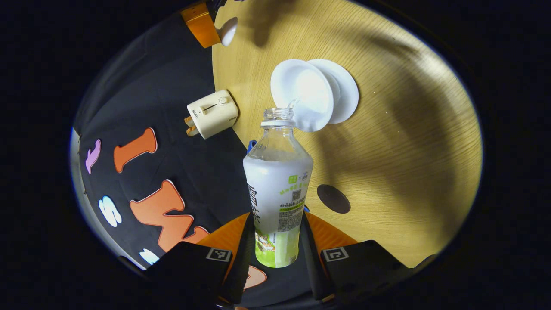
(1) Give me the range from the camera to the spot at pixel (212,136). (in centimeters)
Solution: 53.9 cm.
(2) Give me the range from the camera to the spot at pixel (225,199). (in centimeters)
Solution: 47.4 cm.
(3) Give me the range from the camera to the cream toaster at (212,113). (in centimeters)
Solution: 37.0 cm.
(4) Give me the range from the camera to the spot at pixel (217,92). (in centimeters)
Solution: 38.2 cm.
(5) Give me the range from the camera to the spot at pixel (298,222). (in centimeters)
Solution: 11.1 cm.
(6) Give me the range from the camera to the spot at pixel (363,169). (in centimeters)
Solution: 16.5 cm.
